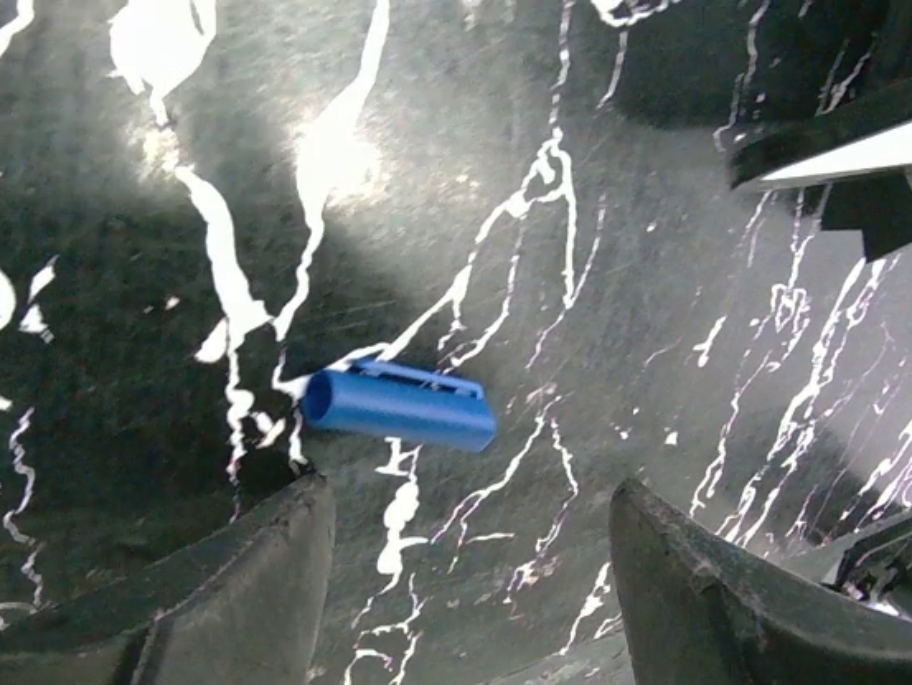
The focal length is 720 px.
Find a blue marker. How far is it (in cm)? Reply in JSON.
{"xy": [386, 400], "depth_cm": 13.6}
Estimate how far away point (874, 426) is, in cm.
33.0
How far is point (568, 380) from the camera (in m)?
0.178
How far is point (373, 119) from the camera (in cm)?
11.3
